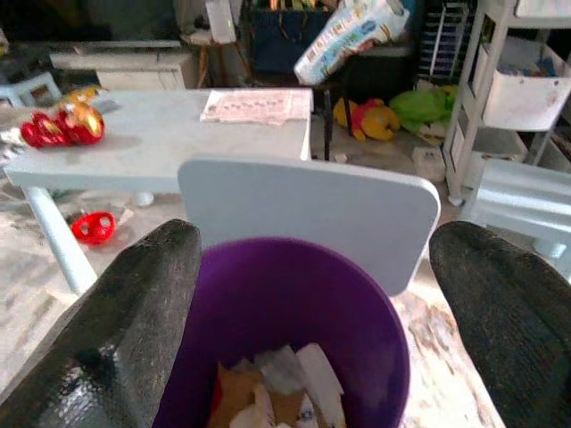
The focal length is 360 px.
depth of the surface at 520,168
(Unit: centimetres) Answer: 110.9
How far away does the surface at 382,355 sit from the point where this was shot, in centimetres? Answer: 39.6
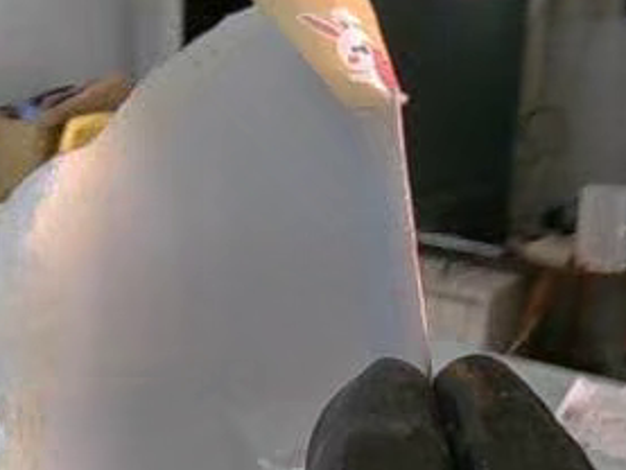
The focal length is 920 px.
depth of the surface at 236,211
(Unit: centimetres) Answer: 13.6
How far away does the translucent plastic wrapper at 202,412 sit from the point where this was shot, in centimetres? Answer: 14.3
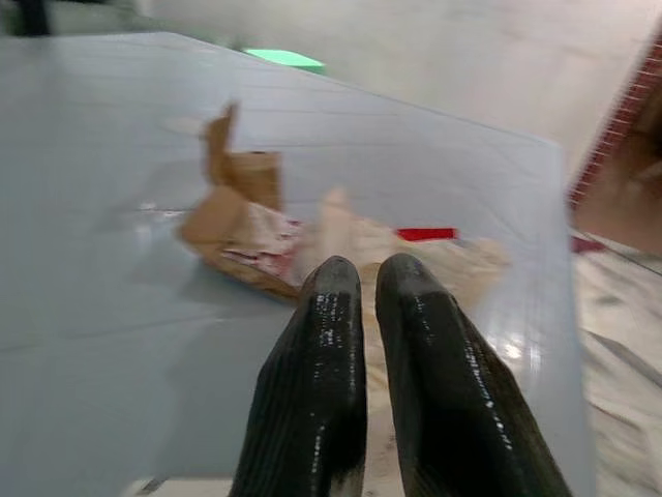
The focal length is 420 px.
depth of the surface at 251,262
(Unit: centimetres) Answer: 24.5
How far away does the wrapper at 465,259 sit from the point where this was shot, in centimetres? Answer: 24.8
